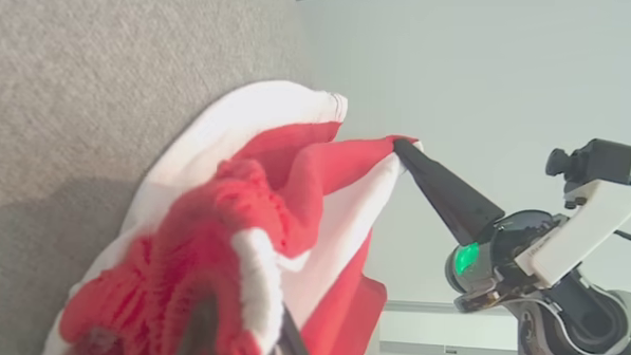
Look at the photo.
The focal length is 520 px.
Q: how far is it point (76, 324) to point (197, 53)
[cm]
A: 14.0 cm.
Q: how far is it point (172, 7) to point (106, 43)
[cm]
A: 5.4 cm.
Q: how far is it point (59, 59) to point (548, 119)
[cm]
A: 80.2 cm.
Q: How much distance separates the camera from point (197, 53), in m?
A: 0.229 m.
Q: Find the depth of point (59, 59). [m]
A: 0.139 m.
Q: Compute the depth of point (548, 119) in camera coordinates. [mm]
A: 829 mm.
